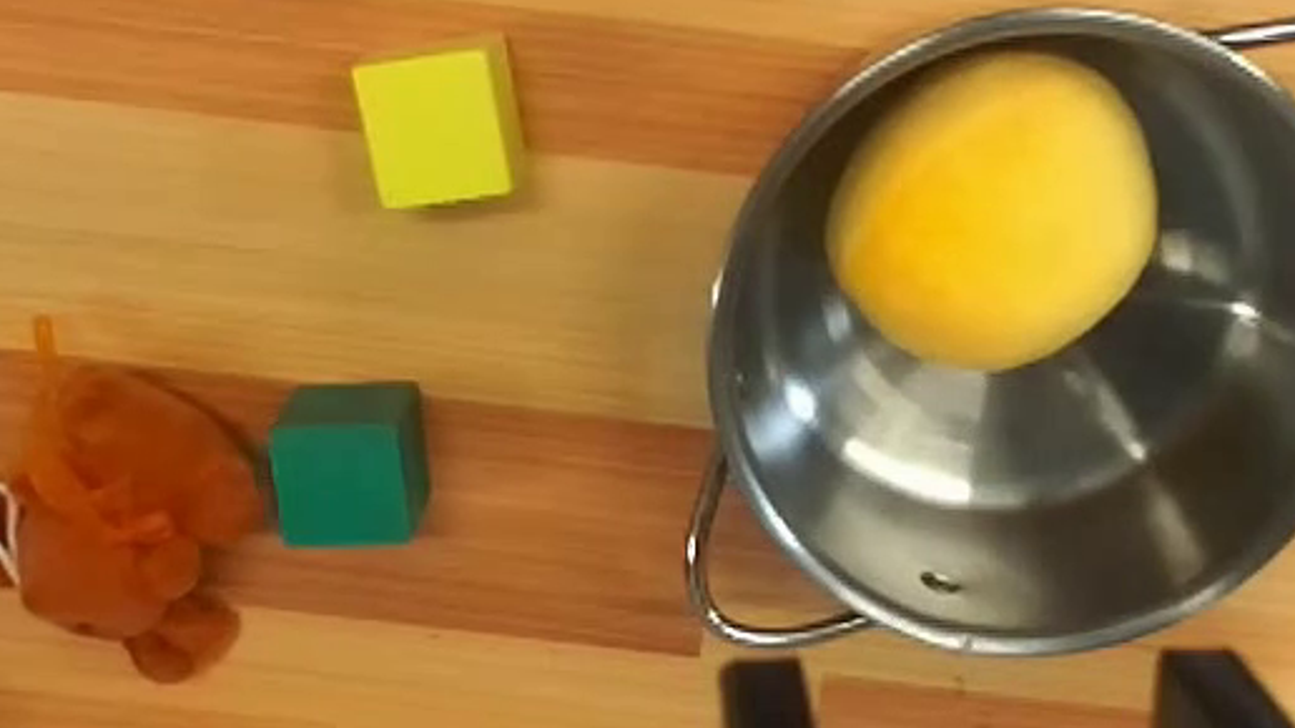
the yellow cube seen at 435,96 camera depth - 37.5 centimetres
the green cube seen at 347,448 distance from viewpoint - 41.0 centimetres
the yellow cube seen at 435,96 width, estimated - 3.2 centimetres
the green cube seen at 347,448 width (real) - 3.4 centimetres
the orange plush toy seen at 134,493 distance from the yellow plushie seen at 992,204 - 19.9 centimetres
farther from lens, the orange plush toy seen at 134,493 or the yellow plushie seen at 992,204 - the orange plush toy
